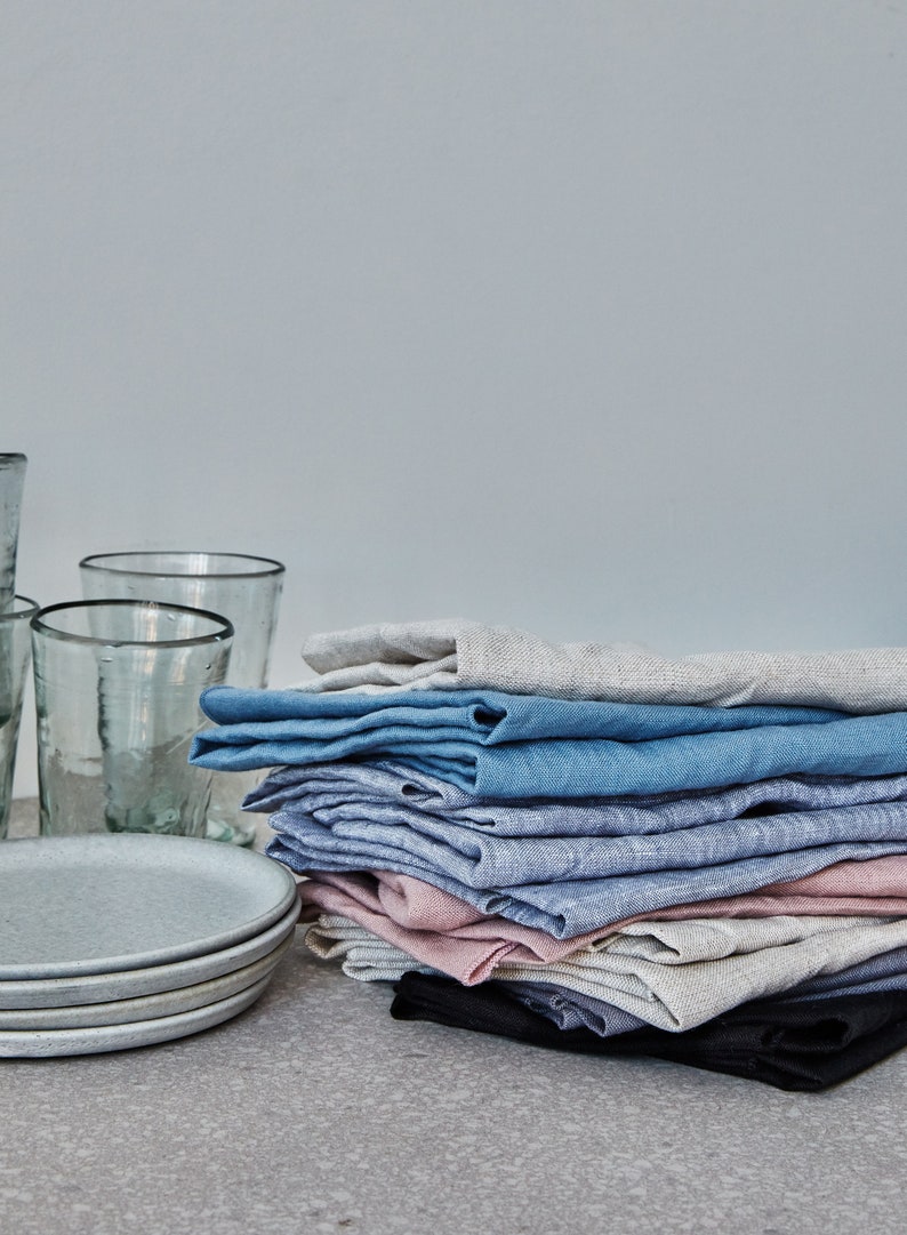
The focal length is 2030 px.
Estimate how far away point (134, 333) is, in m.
0.941
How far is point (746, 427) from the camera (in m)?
1.100
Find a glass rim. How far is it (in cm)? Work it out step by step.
Position in the image: (181, 553)
Endpoints: (81, 561), (285, 568)
Size in the image = √((285 - 81)² + (568 - 561)²) = 204 px
Physical size ≈ 8.5 cm
Depth = focal length · physical size / size in the image = 2030 · 8.5 / 204 = 84.6 cm
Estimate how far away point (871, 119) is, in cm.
110.6
